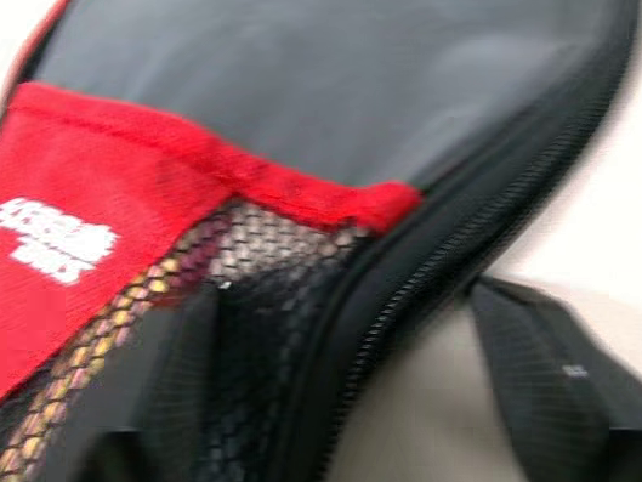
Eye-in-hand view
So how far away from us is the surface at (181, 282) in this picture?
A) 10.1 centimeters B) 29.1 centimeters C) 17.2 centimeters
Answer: A) 10.1 centimeters
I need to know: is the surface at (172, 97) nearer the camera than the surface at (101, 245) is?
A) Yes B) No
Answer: B) No
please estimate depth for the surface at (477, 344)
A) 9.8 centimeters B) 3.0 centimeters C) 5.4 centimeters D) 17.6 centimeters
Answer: A) 9.8 centimeters
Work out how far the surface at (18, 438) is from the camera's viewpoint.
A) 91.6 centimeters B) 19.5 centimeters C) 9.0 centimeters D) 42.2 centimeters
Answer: C) 9.0 centimeters
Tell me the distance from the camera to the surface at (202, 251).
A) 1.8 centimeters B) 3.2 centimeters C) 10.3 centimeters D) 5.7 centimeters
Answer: C) 10.3 centimeters
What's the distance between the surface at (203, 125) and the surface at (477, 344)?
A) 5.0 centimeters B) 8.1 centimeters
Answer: B) 8.1 centimeters
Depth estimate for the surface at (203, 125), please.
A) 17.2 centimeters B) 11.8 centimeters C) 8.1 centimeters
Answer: B) 11.8 centimeters
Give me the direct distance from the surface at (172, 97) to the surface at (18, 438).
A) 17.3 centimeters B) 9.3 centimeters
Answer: B) 9.3 centimeters
